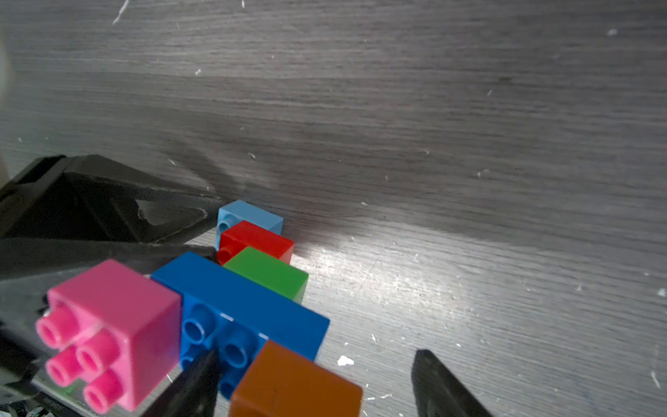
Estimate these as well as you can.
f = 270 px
What distance is the spot at pixel (175, 125) from the camera at? I need it in meters. A rough figure will do. Leave out the unit.
Answer: 0.17
What's the camera depth reading for the spot at pixel (99, 351)? I need it in meters. A rough figure will do. Leave out the unit.
Answer: 0.08
Tell me how far into the scene the spot at pixel (287, 287) sits, measured from the camera. I need it in meters. A rough figure will do. Leave out the unit.
Answer: 0.11
What's the distance between the spot at pixel (256, 261) and the spot at pixel (287, 287)? I need it in meters. A rough figure will do. Leave out the unit.
Answer: 0.02
depth check: the spot at pixel (117, 230) beyond the spot at pixel (620, 69)? Reply YES or NO.
Answer: YES
